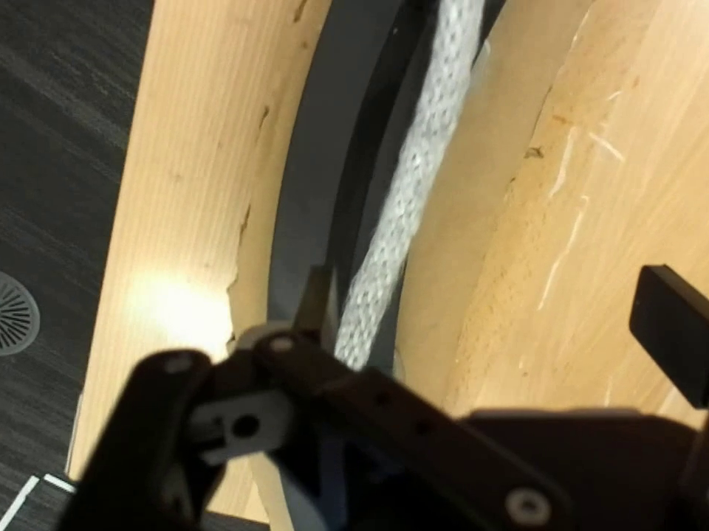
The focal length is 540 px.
> Quick one: the point at 382,156 nearer the lens than the point at 91,246?
yes
> Quick one: the point at 473,75 nearer the lens than the point at 199,119?
yes
> Quick one: the point at 383,66 nearer the lens than the point at 274,296?
yes
> how far away is the point at 302,79 from the camera in this shot
Report lengths in cm.
approximately 24.2 cm
> Roughly how far is the point at 473,75 from the point at 274,296 in the actual scene, in cm?
approximately 13.9 cm
